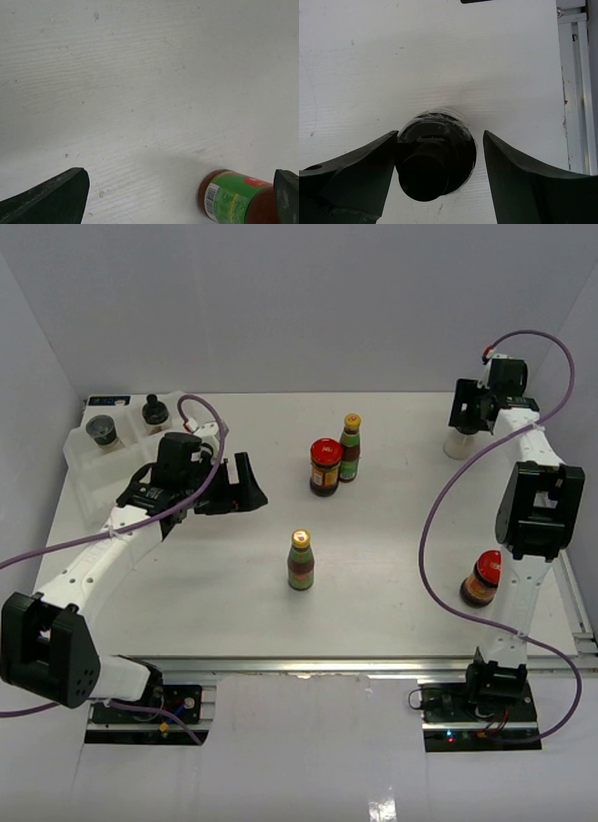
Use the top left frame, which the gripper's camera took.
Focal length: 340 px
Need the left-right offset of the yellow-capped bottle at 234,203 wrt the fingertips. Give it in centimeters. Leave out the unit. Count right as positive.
4.1

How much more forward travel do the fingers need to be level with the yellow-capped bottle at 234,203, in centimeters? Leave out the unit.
5.7

